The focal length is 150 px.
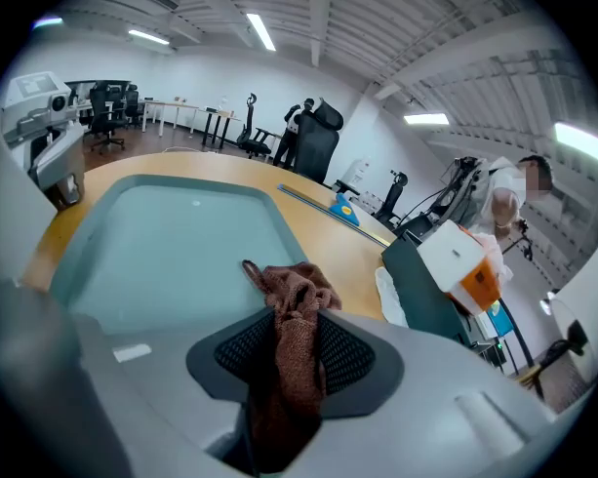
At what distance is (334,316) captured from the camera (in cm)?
8.7

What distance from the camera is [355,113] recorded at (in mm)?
2785

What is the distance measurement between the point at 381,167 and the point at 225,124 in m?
4.085

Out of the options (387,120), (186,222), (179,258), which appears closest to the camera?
(179,258)

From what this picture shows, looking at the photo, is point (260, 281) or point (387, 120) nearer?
point (260, 281)

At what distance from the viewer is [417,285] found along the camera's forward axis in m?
0.190

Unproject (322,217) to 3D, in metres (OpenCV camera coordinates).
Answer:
(0.053, -0.050, 0.328)

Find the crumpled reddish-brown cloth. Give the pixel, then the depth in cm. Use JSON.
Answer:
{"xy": [297, 320], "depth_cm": 9.3}

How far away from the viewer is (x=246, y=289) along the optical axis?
0.128 meters

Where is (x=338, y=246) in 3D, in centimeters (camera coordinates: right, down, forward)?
(7.0, 1.3, 26.0)

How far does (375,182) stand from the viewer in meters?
3.755

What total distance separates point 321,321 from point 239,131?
4.339m

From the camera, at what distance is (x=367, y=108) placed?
2.686 metres

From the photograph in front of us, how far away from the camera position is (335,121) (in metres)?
0.978

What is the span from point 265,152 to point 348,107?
8.238 ft

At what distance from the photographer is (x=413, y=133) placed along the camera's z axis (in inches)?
111.90

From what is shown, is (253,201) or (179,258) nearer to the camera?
(179,258)

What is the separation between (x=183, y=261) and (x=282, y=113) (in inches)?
161.27
